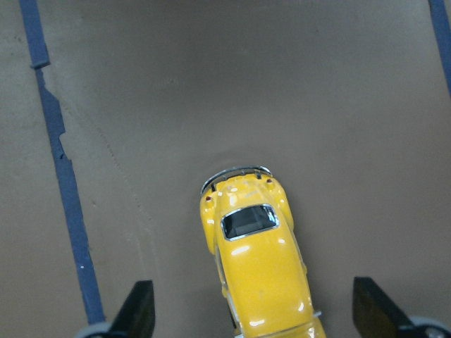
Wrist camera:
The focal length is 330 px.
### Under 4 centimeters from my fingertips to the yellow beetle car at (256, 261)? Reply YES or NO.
YES

